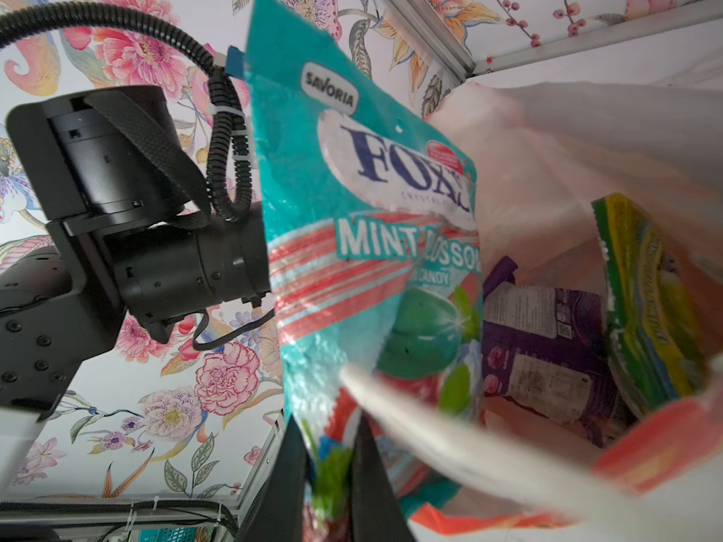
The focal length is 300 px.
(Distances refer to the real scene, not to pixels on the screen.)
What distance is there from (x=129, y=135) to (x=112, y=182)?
2.3 cm

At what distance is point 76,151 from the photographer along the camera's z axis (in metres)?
0.120

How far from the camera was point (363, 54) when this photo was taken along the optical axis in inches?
20.92

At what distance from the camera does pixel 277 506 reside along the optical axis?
0.199 feet

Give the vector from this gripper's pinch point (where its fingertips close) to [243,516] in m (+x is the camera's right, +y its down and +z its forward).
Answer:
(-0.268, 0.485, 0.597)

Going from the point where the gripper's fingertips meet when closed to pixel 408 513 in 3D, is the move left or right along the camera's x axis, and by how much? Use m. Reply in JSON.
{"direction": "right", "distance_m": 0.025}

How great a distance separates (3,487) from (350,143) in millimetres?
258

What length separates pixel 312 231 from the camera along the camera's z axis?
0.242 feet

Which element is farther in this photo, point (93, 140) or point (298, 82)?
point (93, 140)

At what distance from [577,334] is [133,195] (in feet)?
1.091

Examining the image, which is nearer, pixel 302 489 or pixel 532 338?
pixel 302 489

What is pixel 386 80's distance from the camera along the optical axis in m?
0.565

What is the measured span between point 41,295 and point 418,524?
0.202m

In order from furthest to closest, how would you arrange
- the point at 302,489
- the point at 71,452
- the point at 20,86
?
the point at 71,452
the point at 20,86
the point at 302,489

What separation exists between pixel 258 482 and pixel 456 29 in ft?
3.130

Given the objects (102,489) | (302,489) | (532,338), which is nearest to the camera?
(302,489)

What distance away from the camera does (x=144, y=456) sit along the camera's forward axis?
56.6cm

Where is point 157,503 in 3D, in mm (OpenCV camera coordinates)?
(-424, 448, 594)

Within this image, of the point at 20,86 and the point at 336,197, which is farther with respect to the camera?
the point at 20,86

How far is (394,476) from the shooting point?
9.4 cm

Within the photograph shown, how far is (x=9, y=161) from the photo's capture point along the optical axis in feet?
1.127

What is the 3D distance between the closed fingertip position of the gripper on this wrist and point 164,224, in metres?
0.146

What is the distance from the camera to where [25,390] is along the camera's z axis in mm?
136

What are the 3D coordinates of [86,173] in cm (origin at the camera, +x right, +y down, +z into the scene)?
(-12.7, -4.2, 12.4)

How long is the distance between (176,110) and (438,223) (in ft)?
1.596

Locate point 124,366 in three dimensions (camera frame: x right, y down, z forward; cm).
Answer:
(-42.4, 15.9, 49.8)

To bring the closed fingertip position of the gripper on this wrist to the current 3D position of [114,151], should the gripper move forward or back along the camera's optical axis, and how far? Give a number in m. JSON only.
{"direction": "forward", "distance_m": 0.029}
